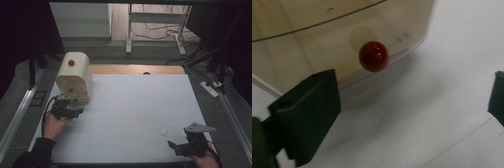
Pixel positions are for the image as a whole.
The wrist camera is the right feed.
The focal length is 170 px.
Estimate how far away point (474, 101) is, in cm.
15.2
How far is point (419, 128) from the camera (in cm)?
13.8
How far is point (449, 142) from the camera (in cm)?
13.5
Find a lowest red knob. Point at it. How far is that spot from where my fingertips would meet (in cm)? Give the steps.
Where the fingertips would meet: pixel (410, 86), depth ~ 10.8 cm
Lowest red knob: pixel (373, 56), depth ~ 9.4 cm
Forward = object depth - fingertip depth = 9.4 - 10.8 = -1.4 cm
Right of the fingertips ~ -2.1 cm
Down from the fingertips ~ -1.6 cm
Straight-line distance = sqrt(forward**2 + right**2 + down**2) = sqrt((-1.4)**2 + (-2.1)**2 + (-1.6)**2) = 3.0 cm
